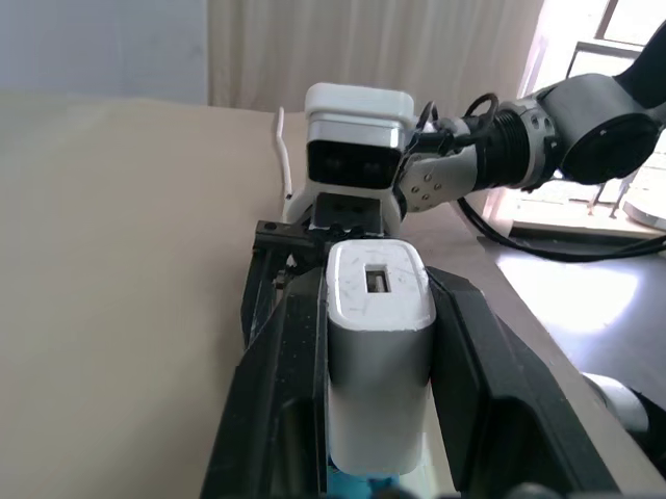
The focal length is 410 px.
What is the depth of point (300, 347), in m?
0.067
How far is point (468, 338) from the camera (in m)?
0.069
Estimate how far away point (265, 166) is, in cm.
43.2
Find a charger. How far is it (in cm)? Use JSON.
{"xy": [376, 384], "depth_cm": 8.3}
